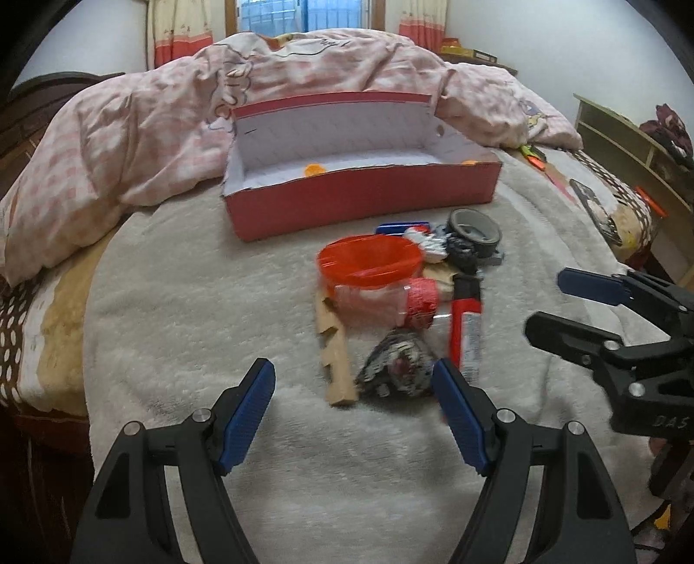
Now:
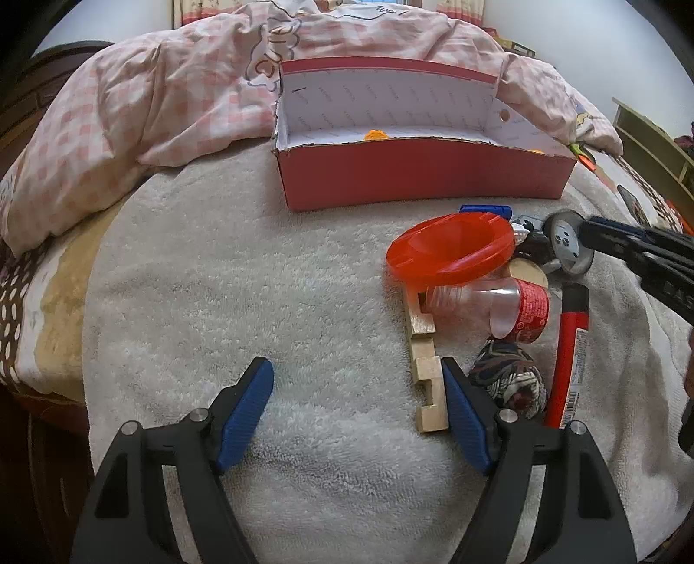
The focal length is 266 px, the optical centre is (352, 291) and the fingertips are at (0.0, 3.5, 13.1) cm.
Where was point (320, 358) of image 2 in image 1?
[259, 350]
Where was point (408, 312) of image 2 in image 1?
[320, 312]
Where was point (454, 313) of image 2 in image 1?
[360, 310]
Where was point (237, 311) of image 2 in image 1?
[199, 320]
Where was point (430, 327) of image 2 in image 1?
[335, 323]
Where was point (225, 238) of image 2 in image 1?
[192, 266]
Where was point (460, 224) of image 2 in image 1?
[368, 240]
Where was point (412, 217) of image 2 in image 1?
[337, 237]
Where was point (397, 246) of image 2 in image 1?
[319, 263]
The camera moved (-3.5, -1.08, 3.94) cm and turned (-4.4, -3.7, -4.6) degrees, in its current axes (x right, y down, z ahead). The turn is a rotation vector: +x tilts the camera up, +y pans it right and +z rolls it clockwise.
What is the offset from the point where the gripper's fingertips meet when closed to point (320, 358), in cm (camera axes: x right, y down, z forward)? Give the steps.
In image 1: (259, 350)
Lens distortion: too large to triangulate
Depth: about 11.8 cm
Right of the camera = (x - centre x) * depth / focal length = (320 - 352) * 11.8 / 266 = -1.4 cm
Down from the camera = (y - centre y) * depth / focal length = (358 - 291) * 11.8 / 266 = 3.0 cm
From the fingertips = (right, down, depth) - fingertips = (-1.4, 3.0, 11.8) - (0.0, 3.5, 13.1) = (-1.4, -0.5, -1.3) cm
Would the fingertips close on that exact spot? yes
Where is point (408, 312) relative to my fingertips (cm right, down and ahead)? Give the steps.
In image 1: (320, 312)
Lens distortion: small
Corrected for the turn = (320, 312) rotated by (4.4, 3.7, 4.6) degrees = (337, 290)
Shift in x = 337 - 408 = -71 px
Pixels from centre = 337 - 352 = -15 px
Depth = (focal length * move right - pixels from centre * move ahead) / shift = (266 * (-3.5) - (-15) * 3.94) / (-71) = (-931 - (-59.1)) / (-71) = -871.9 / (-71) = 12.3 cm
Right of the camera = (x - centre x) * depth / focal length = (408 - 352) * 12.3 / 266 = 2.6 cm
Down from the camera = (y - centre y) * depth / focal length = (312 - 291) * 12.3 / 266 = 1.0 cm
From the fingertips = (right, down, depth) - fingertips = (2.6, 1.0, 12.3) - (0.0, 3.5, 13.1) = (2.6, -2.5, -0.8) cm
Would the fingertips close on that exact spot? no
